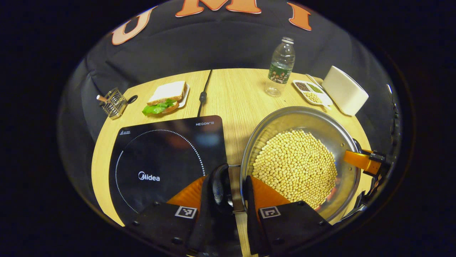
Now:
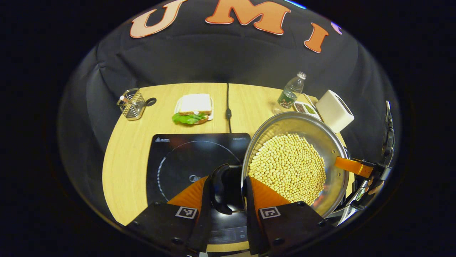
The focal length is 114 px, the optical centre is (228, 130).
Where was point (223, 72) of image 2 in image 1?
[205, 59]
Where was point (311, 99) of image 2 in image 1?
[315, 79]
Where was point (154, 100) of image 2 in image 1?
[136, 97]
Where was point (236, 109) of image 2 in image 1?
[216, 93]
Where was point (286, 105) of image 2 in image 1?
[279, 78]
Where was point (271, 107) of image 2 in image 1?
[263, 87]
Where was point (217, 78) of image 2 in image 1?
[200, 66]
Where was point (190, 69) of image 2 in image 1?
[171, 62]
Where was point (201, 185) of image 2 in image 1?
on the gripper
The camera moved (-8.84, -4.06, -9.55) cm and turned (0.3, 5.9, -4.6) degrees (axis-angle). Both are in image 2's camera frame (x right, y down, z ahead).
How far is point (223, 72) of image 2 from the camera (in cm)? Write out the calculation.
In image 1: (205, 59)
Lens distortion: too large to triangulate
Depth by eye ≈ 49.1 cm
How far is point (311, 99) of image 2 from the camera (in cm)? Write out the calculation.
In image 1: (315, 79)
Lens distortion: too large to triangulate
Depth by eye ≈ 55.4 cm
